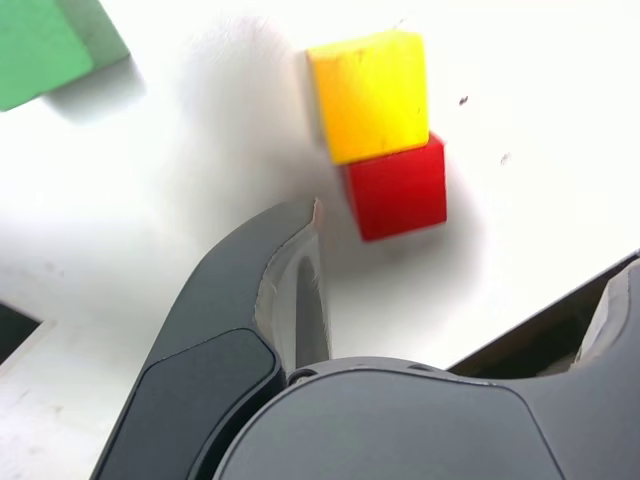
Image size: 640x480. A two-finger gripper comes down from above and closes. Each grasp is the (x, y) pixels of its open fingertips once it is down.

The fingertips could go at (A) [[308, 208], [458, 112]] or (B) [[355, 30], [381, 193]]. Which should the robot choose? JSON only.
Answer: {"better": "A", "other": "finger_hits_object"}

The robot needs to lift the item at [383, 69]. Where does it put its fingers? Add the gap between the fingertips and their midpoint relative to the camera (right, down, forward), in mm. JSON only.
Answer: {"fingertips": [[304, 156], [440, 103]], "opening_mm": 65, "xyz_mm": [25, -50, 176]}

